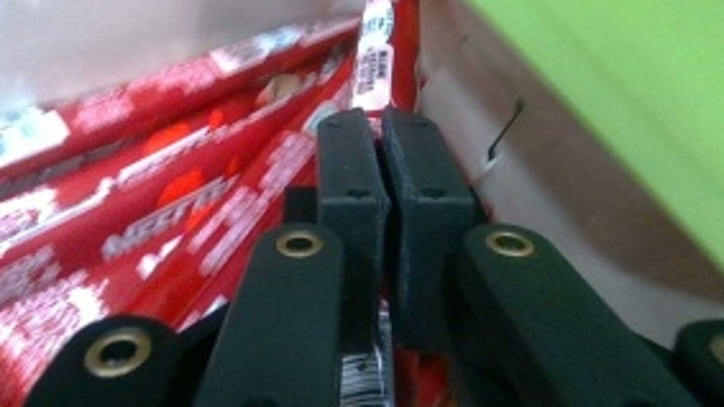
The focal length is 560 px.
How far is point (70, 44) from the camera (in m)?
0.144
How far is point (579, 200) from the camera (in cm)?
15.0
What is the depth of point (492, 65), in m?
0.150
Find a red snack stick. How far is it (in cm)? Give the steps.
Pixel: (124, 111)
Opposite edges: (100, 93), (116, 136)
Size in the image = sqrt((116 - 100)^2 + (136 - 93)^2) = 46 px
Physical size: about 1.2 cm
Distance from the camera = focal length * physical size / size in the image = 560 * 1.2 / 46 = 14.6 cm
